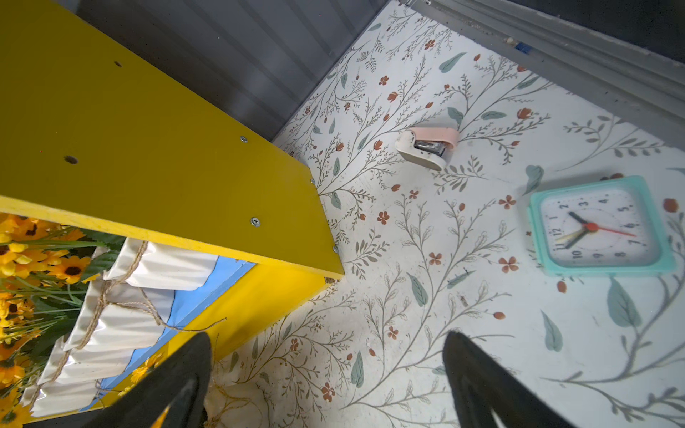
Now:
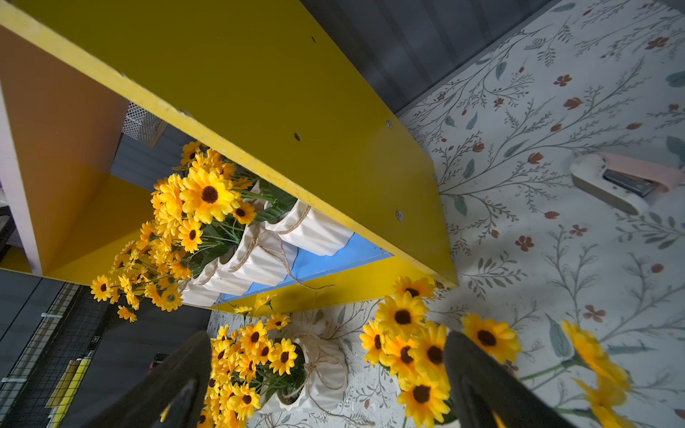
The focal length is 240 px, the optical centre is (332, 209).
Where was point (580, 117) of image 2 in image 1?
[398, 105]
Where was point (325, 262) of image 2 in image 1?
[198, 295]
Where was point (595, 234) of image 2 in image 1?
[424, 194]
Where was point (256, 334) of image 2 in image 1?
hidden
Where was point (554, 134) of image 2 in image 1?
[386, 123]
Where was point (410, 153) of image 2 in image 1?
[275, 163]
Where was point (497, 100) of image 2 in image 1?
[346, 105]
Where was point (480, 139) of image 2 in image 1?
[340, 139]
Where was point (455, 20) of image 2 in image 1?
[300, 44]
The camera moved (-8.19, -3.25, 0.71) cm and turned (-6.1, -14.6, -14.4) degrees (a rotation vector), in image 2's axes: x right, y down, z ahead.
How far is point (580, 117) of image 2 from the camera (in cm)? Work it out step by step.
In image 1: (398, 105)
Lens distortion: small, but non-square pixels can throw off triangulation
Estimated depth ≈ 28.4 cm
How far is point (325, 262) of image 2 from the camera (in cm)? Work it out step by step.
In image 1: (198, 295)
Lens distortion: small
Without the rotation = (198, 295) rotated by (6.1, 14.6, 14.4) degrees = (260, 236)
Parallax in x = 260 - 325 = -65 px
Pixels from centre = 260 - 332 = -72 px
Depth = (focal length * move right - pixels from centre * move ahead) / parallax = (240 * (-8.19) - (-72) * 0.71) / (-65) = (-1965.6 - (-51.12)) / (-65) = -1914.48 / (-65) = 29.5 cm
